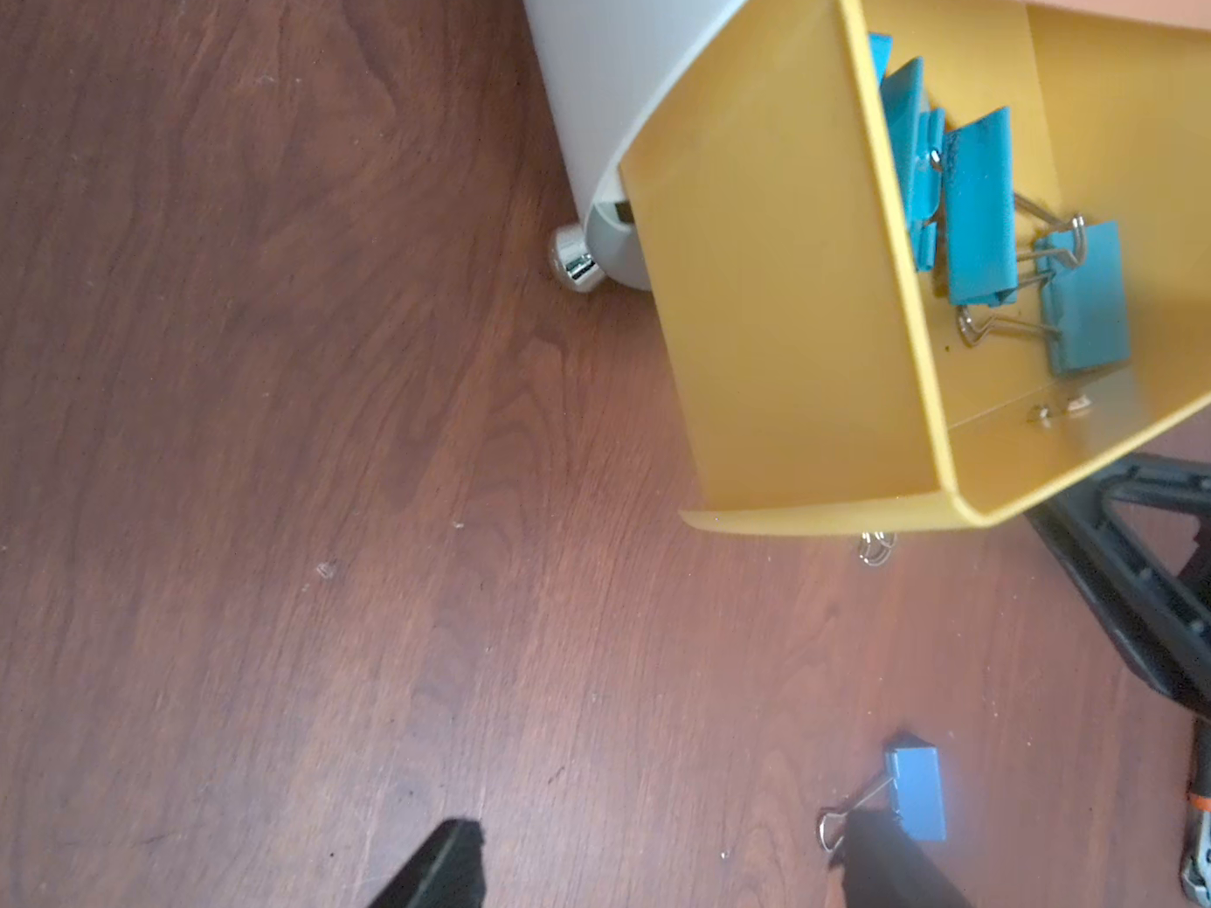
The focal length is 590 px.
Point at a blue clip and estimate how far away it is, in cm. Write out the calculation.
Location: (1086, 319)
Opposite edges: (1042, 302), (1123, 294)
Span in the image = √((1123 - 1042)² + (302 - 294)²) = 81 px
Actual span ≈ 3.0 cm
Distance from the camera = focal length × actual span / span in the image = 590 × 3.0 / 81 = 21.9 cm
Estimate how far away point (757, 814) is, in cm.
28.8
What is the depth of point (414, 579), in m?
0.21
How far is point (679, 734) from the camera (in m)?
0.27
